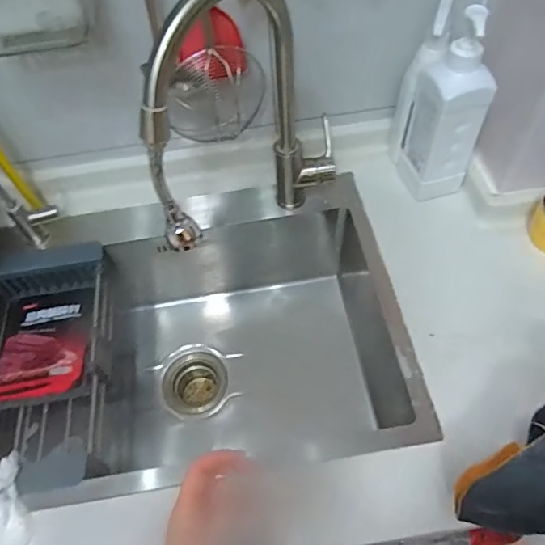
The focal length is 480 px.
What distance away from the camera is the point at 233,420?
0.822m

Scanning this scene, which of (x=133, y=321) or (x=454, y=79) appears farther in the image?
(x=133, y=321)

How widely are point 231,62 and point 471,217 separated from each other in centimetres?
43.0

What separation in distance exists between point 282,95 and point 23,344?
0.542m

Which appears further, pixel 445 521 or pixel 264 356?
pixel 264 356

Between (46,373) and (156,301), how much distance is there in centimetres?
24.1

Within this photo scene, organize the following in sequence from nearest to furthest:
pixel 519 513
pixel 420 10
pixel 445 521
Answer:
pixel 519 513 < pixel 445 521 < pixel 420 10

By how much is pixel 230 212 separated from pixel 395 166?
0.983ft

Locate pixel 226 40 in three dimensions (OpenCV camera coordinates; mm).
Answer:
(-62, -307, 623)

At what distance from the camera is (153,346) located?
0.889 meters

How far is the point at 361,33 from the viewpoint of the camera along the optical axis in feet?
2.209

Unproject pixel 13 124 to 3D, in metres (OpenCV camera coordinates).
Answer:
(-0.421, -0.240, 0.766)

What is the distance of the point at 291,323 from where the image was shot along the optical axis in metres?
0.918

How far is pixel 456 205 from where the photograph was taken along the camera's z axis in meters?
0.755

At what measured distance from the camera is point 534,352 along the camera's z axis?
2.073ft

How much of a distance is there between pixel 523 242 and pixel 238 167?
47.3 centimetres

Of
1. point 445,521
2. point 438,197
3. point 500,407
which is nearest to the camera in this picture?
point 445,521

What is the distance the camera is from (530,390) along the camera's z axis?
600mm

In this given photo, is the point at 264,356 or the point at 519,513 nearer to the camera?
the point at 519,513

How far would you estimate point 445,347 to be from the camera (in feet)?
2.116

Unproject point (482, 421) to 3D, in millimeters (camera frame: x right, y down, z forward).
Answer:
(251, 178, 580)

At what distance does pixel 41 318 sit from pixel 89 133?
334 millimetres

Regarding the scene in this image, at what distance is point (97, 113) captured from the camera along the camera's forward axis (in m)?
0.829
